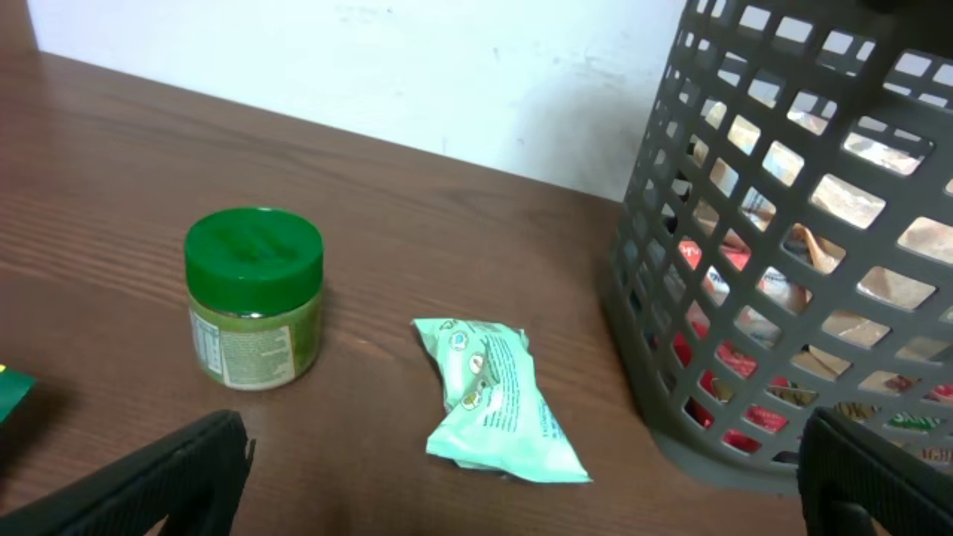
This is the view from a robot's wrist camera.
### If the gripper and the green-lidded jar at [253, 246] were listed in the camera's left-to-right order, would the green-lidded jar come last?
No.

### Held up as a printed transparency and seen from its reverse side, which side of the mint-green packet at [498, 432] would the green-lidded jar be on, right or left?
Right.

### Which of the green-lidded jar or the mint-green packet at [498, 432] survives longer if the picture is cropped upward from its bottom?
The green-lidded jar.

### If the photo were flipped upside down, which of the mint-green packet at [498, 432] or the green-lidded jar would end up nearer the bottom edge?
The green-lidded jar.

